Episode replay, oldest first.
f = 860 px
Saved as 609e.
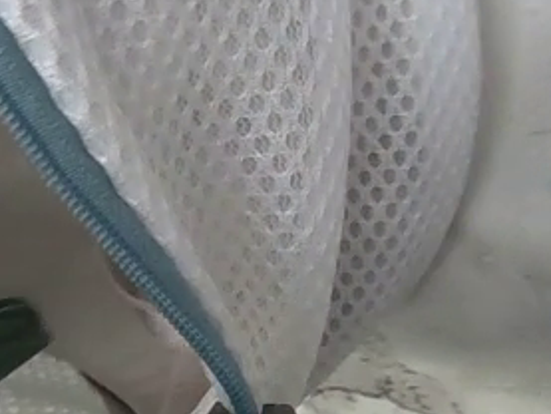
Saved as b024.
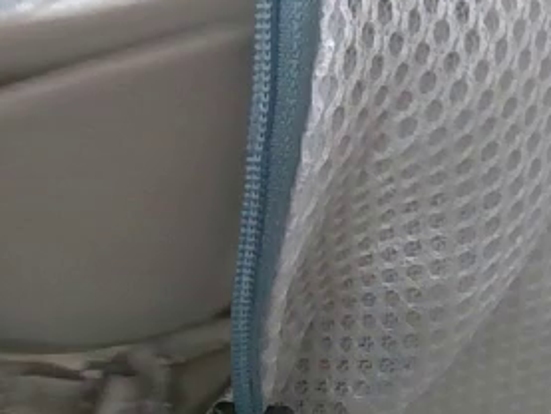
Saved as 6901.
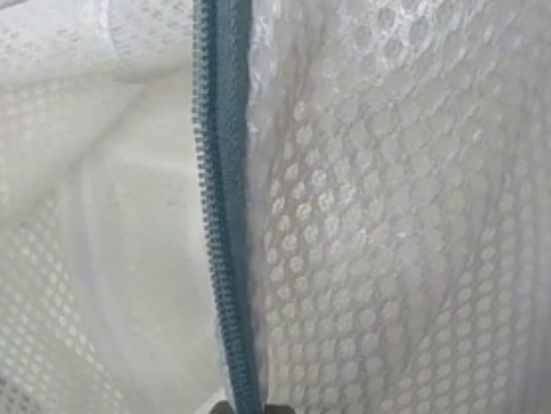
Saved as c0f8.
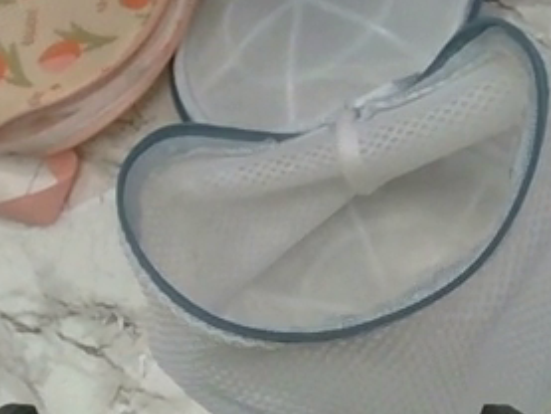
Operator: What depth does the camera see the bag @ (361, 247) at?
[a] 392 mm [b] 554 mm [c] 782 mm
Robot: [a]
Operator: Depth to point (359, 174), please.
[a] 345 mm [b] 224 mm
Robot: [a]
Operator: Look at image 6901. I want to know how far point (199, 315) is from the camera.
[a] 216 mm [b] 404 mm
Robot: [a]
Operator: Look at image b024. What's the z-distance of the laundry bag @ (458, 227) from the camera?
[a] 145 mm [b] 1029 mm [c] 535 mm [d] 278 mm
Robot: [a]
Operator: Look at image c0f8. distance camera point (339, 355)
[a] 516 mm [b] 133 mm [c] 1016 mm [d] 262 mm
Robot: [d]
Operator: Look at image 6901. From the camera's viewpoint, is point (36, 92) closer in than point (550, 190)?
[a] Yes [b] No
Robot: [b]
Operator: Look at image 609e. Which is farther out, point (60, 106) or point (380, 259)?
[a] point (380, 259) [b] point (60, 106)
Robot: [a]
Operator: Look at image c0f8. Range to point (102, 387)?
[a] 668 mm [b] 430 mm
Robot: [b]
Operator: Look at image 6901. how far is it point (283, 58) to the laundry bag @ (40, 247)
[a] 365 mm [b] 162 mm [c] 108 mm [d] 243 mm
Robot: [c]
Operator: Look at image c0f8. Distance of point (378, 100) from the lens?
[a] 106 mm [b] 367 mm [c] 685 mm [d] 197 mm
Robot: [b]
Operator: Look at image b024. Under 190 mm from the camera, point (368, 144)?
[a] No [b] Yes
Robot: [b]
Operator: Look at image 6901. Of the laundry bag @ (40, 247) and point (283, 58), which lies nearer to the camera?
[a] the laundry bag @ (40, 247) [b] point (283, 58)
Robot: [b]
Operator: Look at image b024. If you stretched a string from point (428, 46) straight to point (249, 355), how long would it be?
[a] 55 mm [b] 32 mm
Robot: [a]
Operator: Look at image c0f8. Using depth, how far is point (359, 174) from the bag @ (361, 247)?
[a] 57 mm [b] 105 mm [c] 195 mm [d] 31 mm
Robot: [a]
